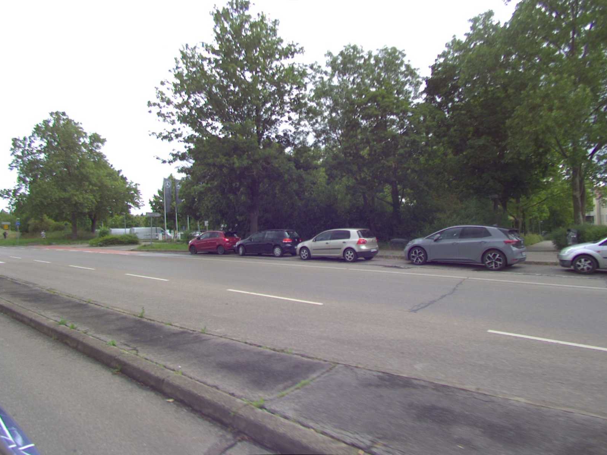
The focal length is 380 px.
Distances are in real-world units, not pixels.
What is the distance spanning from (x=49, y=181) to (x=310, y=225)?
117ft

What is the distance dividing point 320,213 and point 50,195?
115ft

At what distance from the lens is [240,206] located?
24.3 meters

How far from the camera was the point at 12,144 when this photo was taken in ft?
154

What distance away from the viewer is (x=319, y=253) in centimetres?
1769

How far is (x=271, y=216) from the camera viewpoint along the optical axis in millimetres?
38043

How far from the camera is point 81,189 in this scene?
1844 inches

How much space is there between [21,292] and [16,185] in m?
50.7

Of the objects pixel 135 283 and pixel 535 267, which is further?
pixel 535 267

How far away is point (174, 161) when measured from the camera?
22585 millimetres

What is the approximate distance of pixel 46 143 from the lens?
47522 mm

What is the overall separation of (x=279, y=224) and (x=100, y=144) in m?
34.9

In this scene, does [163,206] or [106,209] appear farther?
[163,206]

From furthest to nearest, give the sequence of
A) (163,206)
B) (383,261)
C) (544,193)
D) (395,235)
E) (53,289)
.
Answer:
(163,206) > (544,193) > (395,235) > (383,261) > (53,289)

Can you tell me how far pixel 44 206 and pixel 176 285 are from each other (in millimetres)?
43644

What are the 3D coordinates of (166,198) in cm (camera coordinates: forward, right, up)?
(4873, -1777, 360)

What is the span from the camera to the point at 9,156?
158 feet

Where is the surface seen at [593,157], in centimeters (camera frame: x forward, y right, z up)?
(2141, 1617, 379)

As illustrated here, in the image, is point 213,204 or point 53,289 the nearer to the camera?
point 53,289

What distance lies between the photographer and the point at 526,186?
27687 mm

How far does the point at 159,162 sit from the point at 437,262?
51.3 ft

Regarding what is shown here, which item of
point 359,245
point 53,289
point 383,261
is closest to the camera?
point 53,289

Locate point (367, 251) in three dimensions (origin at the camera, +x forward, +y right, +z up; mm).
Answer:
(16517, 2779, -1006)
